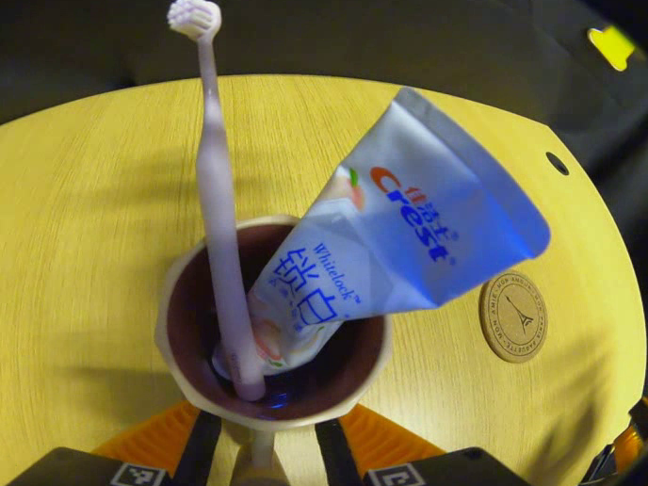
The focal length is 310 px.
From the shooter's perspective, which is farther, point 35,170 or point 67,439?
point 35,170

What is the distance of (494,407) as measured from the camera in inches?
7.31

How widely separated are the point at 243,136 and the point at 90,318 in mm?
214

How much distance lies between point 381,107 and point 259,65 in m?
0.152

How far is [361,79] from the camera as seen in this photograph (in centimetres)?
35.1

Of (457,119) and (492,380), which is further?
(457,119)

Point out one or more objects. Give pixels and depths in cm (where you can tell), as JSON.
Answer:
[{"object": "cup", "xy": [272, 395]}, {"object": "coaster", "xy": [513, 315], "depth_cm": 23.0}, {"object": "bench", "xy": [44, 294], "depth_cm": 14.4}, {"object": "toothbrush", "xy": [218, 201]}, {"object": "toothpaste", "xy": [393, 234]}]

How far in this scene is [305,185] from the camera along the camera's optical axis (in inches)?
9.50

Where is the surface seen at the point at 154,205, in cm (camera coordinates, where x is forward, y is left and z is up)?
(20.0, 12.5, 3.4)

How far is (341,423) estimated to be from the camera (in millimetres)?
101

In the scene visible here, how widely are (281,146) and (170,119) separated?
0.388 feet

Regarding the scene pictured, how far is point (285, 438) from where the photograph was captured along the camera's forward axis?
14.7 cm

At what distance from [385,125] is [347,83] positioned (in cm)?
34.0

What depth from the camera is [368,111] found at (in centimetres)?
31.5

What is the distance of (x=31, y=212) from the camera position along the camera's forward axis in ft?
0.552

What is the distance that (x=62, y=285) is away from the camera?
0.152m

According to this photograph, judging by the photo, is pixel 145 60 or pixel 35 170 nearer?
pixel 35 170

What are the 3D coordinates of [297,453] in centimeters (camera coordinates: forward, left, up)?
(14.3, 0.9, -14.6)
